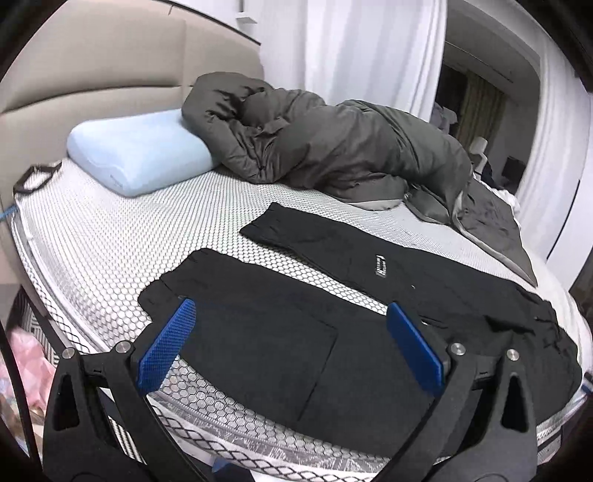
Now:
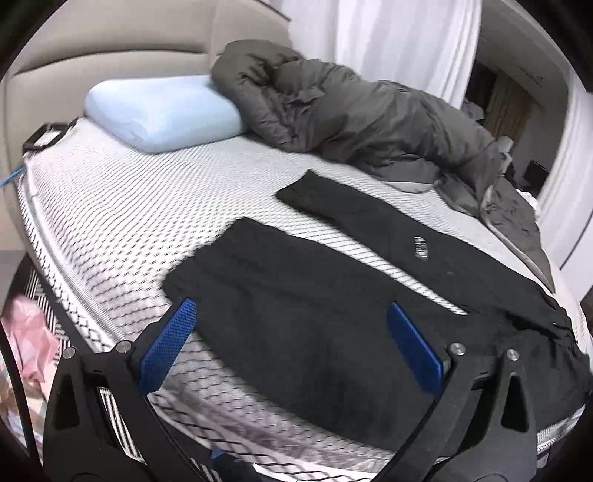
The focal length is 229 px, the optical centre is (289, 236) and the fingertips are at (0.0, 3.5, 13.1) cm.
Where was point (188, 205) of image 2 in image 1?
[162, 245]
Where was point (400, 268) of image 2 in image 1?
[357, 289]
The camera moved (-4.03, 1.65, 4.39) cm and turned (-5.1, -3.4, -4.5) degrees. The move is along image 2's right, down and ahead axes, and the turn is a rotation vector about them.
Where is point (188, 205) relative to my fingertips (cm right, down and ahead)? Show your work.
Same point in image 1: (162, 245)
Lens distortion: too large to triangulate
Estimated depth ≈ 30.1 cm
Right of the camera ≈ -14.3 cm
Down from the camera ≈ -4.3 cm
Offset = (right, down, depth) − fingertips = (-14.3, -4.3, 30.1) − (0.0, 3.5, 13.1) = (-14.3, -7.8, 17.0) cm
Between the fingers? no
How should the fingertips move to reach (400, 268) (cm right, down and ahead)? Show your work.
Same point in image 1: (357, 289)
Lens distortion: too large to triangulate
Estimated depth ≈ 31.9 cm
Right of the camera ≈ 17.1 cm
Down from the camera ≈ 4.9 cm
Offset = (right, down, depth) − fingertips = (17.1, 4.9, 31.9) − (0.0, 3.5, 13.1) = (17.1, 1.4, 18.8) cm
Between the fingers? no
